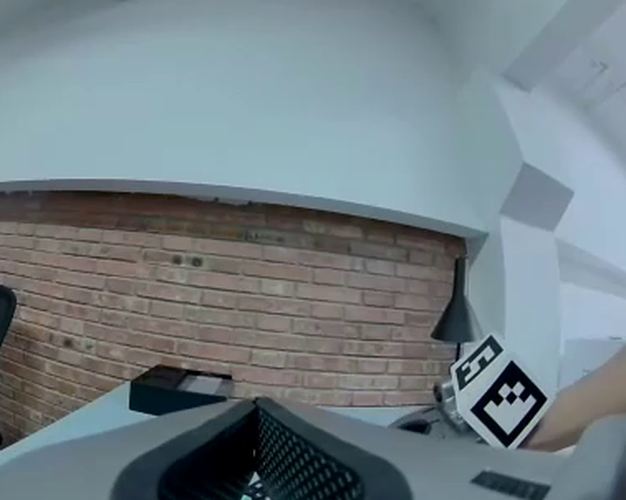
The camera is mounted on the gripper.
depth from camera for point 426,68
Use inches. about 43.6 in
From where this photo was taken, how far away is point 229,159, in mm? about 733 mm
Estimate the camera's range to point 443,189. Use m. about 0.909 m
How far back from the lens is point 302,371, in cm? about 76.1 cm
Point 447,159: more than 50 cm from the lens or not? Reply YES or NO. YES
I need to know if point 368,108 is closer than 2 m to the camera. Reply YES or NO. YES
